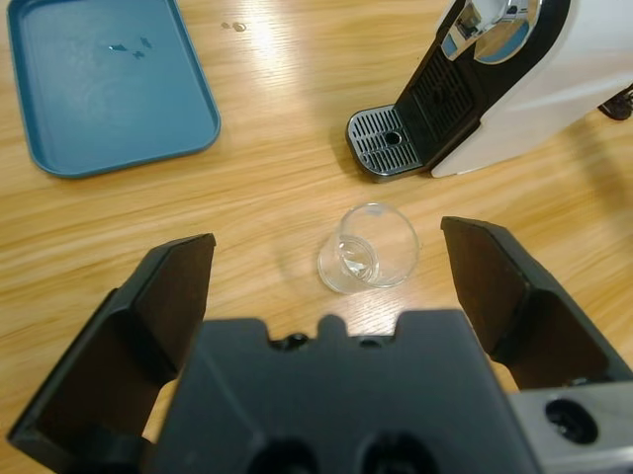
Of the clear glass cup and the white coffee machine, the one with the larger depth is the clear glass cup.
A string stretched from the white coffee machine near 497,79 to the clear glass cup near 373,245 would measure 17.7 centimetres.
